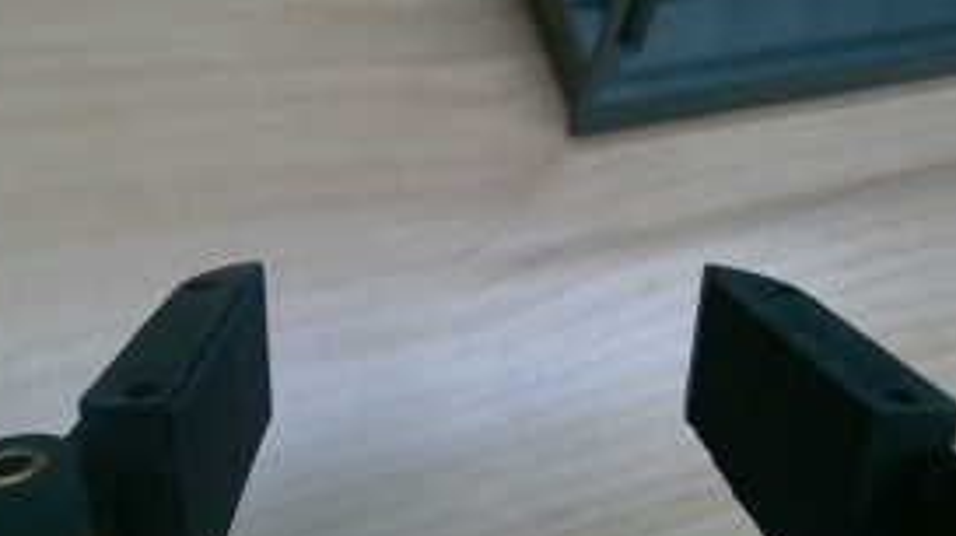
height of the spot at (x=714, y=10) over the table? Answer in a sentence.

Measured up from the table, the spot at (x=714, y=10) is at 1.7 cm.

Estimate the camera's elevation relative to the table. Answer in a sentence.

The camera is 15.6 cm above the table.

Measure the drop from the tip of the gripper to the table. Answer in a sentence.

The fingertips are 5.8 cm off the table.

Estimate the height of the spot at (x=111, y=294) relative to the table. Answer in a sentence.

Relative to the table, the height of the spot at (x=111, y=294) is 0.0 cm.

